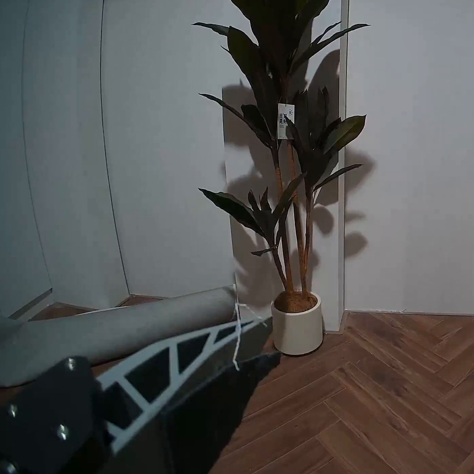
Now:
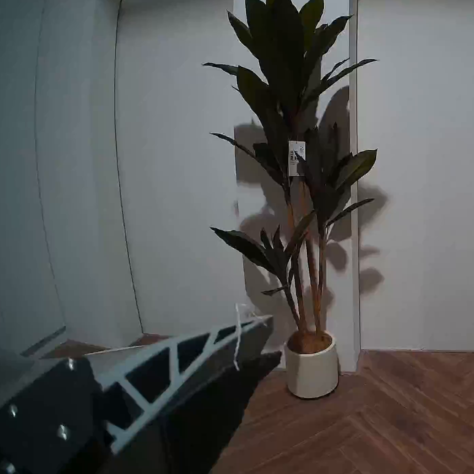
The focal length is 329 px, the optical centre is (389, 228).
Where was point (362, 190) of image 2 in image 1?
[350, 156]
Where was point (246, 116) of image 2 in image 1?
[235, 78]
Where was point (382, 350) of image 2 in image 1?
[365, 311]
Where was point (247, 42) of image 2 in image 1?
[239, 3]
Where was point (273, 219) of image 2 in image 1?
[261, 182]
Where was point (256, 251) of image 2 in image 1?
[244, 212]
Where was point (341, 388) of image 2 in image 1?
[325, 346]
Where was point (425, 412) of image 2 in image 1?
[404, 369]
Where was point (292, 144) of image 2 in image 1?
[281, 107]
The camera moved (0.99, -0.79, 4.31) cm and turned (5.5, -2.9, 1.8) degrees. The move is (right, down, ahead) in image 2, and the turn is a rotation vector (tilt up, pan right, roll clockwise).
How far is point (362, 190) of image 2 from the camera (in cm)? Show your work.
Match in image 1: (350, 156)
Lens distortion: small
Corrected for the turn = (350, 156) rotated by (-5.5, 2.9, -1.8) degrees = (366, 190)
Shift in x = 366 - 362 = 4 px, too small to triangulate
Depth ≈ 155.4 cm
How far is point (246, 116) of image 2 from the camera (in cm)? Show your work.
Match in image 1: (235, 78)
Lens distortion: too large to triangulate
Depth ≈ 132.0 cm
